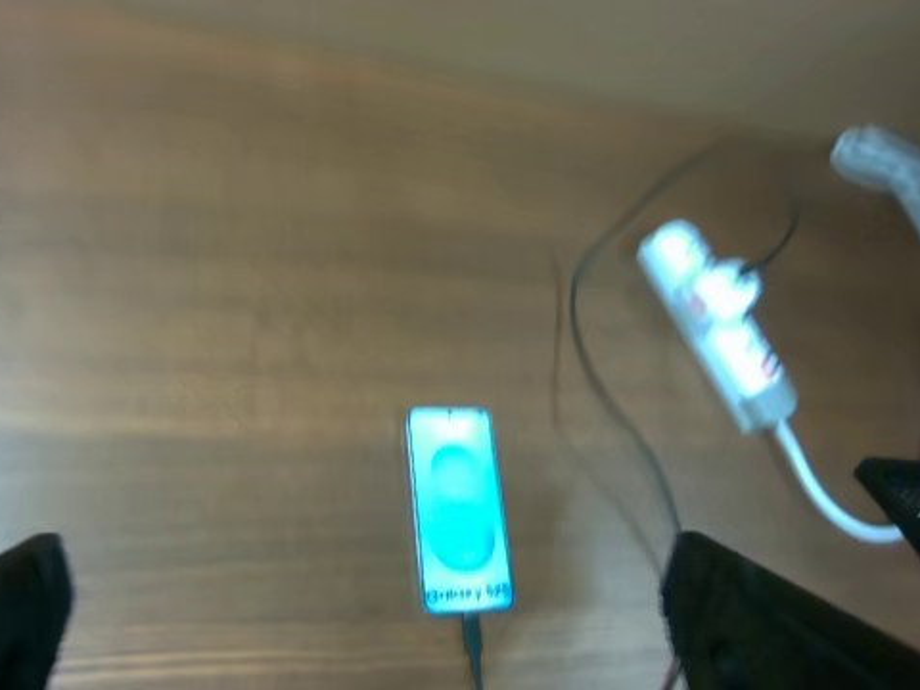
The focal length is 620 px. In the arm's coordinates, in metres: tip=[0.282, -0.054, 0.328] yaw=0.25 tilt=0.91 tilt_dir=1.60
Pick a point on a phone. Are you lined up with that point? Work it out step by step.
Phone: pixel (449, 432)
Going straight down, the gripper lands at: (223, 608)
Gap right in the image ≈ 0.158 m
Gap up in the image ≈ 0.128 m
Image right, in the arm's axes = (cos(yaw), sin(yaw)) = (cos(0.25), sin(0.25)) = (0.969, 0.247)
Image up, in the arm's axes = (-sin(yaw), cos(yaw)) = (-0.247, 0.969)
Move = gap right · image right + gap up · image up = 0.158 · (0.969, 0.247) + 0.128 · (-0.247, 0.969) = (0.121, 0.163) m
Goal = tip + move = (0.282, -0.054) + (0.121, 0.163) = (0.403, 0.109) m
Distance to move = √(0.121² + 0.163²) = 0.203 m
Lined up (within 0.02 m)? 0.203 ≥ 0.02, so no
